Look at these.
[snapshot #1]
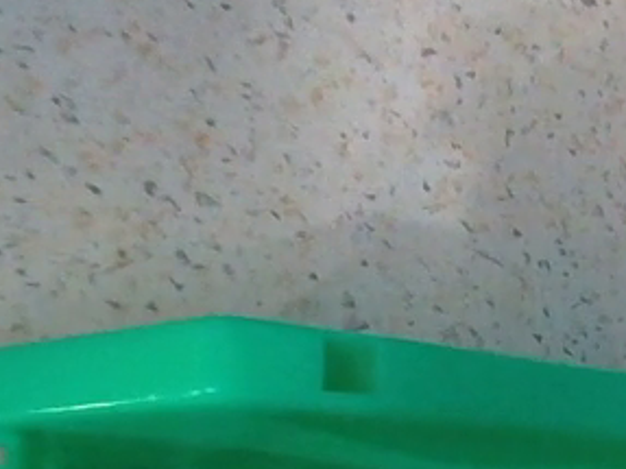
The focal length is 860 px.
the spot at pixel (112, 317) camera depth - 172 mm.
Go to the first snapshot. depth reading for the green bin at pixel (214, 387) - 96 mm.
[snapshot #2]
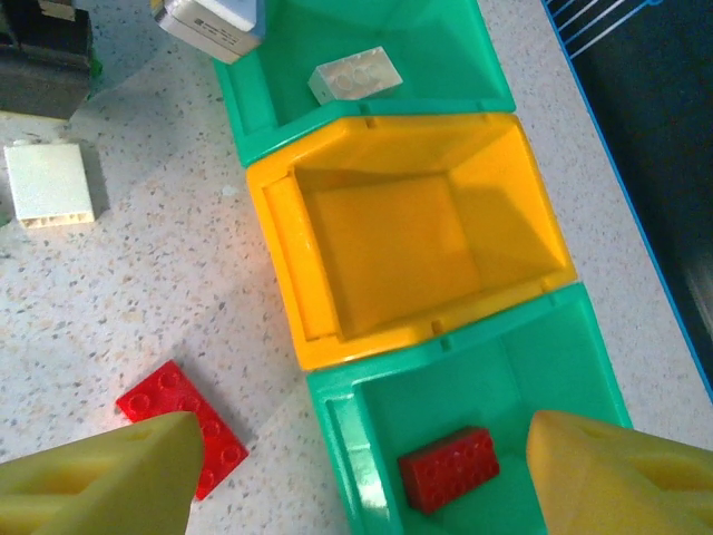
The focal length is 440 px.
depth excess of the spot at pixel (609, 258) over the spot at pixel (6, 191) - 218 mm.
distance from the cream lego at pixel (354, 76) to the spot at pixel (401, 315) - 173 mm.
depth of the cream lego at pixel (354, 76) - 309 mm.
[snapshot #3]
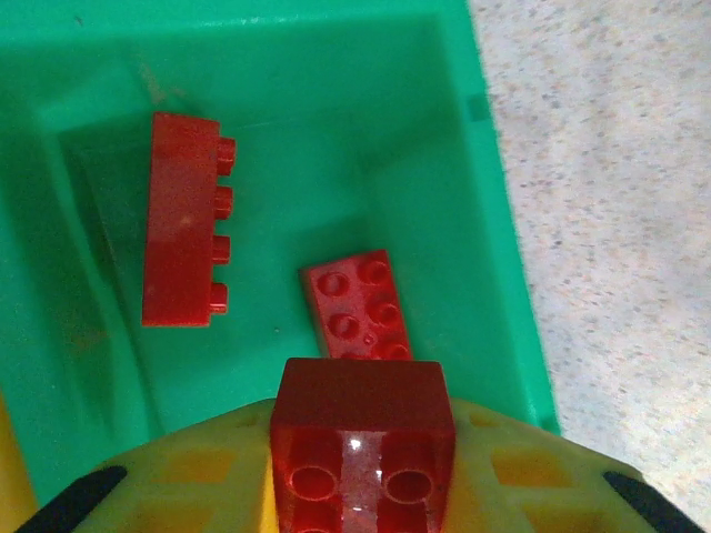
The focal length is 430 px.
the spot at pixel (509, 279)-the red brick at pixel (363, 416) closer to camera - The red brick at pixel (363, 416).
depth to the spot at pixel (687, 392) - 249 mm.
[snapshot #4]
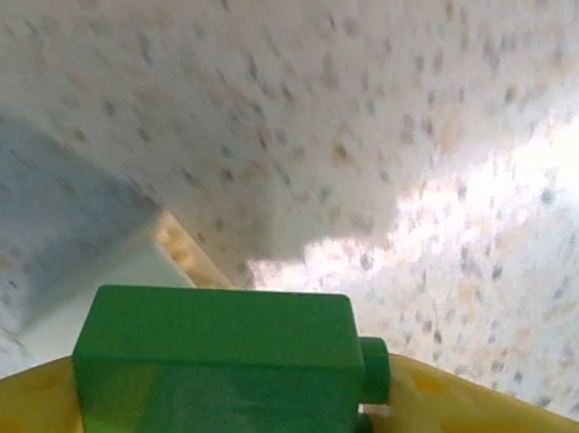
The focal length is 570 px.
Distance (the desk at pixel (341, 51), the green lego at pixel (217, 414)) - 66 mm.
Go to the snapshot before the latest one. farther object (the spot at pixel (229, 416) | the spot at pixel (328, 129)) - The spot at pixel (328, 129).
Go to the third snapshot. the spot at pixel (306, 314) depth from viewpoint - 174 mm.
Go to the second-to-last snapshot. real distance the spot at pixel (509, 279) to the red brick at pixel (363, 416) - 62 mm.
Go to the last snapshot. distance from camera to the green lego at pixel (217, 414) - 79 mm.
